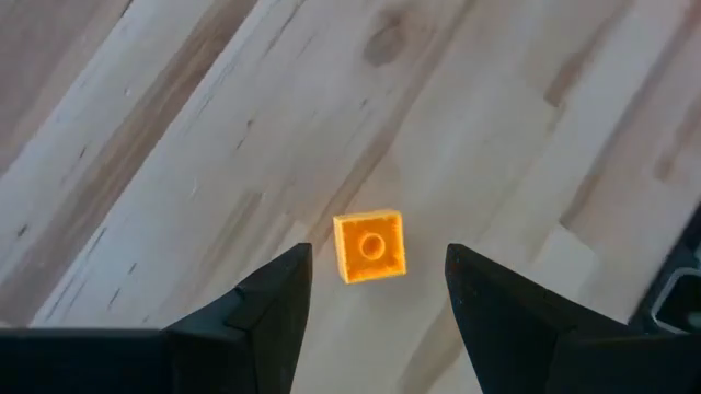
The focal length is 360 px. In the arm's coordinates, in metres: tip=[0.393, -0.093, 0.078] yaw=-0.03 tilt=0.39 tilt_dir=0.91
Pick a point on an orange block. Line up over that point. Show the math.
Orange block: pixel (368, 235)
Spot straight below the gripper: (340, 233)
Error right in the image ≈ 0.014 m
Error up in the image ≈ -0.002 m
Image right, in the arm's axes = (cos(yaw), sin(yaw)) = (cos(-0.03), sin(-0.03)) = (1.000, -0.030)
Image up, in the arm's axes = (-sin(yaw), cos(yaw)) = (0.030, 1.000)
Move = error right × image right + error up × image up = 0.014 × (1.000, -0.030) + (-0.002) × (0.030, 1.000) = (0.014, -0.002) m
New position = tip + move = (0.393, -0.093) + (0.014, -0.002) = (0.407, -0.095) m
Distance to move = √(0.014² + (-0.002)²) = 0.014 m
Lined up before the move (within 0.02 m)? 0.014 < 0.02, so yes
